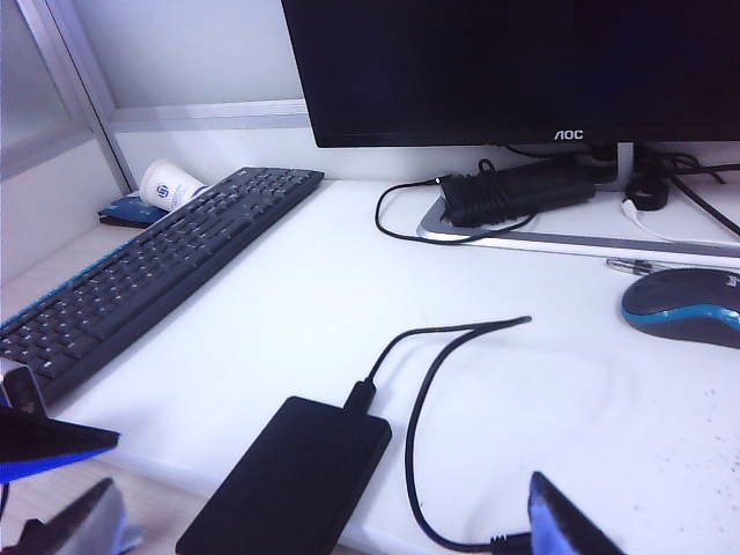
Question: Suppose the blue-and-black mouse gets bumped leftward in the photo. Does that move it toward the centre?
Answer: yes

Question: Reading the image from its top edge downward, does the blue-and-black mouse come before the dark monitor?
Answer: no

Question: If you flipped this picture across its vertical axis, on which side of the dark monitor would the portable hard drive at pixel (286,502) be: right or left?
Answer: right

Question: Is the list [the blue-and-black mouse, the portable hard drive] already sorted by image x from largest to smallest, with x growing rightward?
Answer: yes

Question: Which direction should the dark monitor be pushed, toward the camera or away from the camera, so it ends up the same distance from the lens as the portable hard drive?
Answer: toward the camera

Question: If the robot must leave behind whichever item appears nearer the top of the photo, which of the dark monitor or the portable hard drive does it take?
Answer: the portable hard drive

